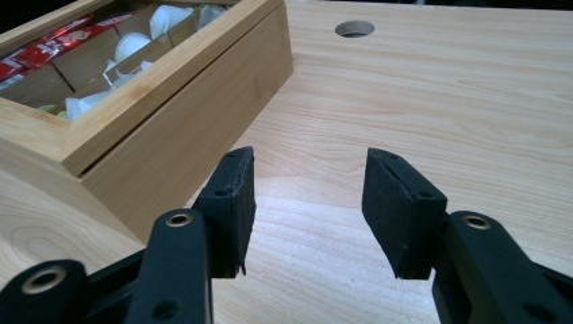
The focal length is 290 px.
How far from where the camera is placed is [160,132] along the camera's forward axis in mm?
184

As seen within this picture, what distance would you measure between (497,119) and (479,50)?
0.370 feet

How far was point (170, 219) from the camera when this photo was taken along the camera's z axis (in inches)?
2.74

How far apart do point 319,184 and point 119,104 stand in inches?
5.47

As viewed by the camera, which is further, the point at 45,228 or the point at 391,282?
the point at 45,228

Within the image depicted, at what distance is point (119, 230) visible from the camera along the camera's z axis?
203mm

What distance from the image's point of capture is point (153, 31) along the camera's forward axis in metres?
0.290

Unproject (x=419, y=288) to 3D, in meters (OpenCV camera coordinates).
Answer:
(0.074, 0.070, 0.161)

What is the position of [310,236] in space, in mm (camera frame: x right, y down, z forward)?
(16, 49, 190)

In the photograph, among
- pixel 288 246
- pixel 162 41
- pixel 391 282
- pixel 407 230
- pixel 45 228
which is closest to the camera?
pixel 407 230

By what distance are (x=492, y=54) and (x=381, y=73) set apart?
11.5cm

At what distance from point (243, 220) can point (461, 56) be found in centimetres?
32.1

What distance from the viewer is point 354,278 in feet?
0.555

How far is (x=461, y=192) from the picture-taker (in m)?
0.198

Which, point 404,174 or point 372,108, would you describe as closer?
point 404,174

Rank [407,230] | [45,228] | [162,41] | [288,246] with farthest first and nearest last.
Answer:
[162,41] > [45,228] > [288,246] > [407,230]

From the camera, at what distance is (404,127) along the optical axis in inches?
9.67

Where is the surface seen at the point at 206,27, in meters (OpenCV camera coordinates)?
(-0.061, -0.103, 0.223)

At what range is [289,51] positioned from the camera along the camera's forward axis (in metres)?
0.306

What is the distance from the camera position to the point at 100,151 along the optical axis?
0.152 meters

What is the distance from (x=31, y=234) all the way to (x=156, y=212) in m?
0.111

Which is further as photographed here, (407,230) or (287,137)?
(287,137)

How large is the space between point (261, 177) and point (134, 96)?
0.343ft
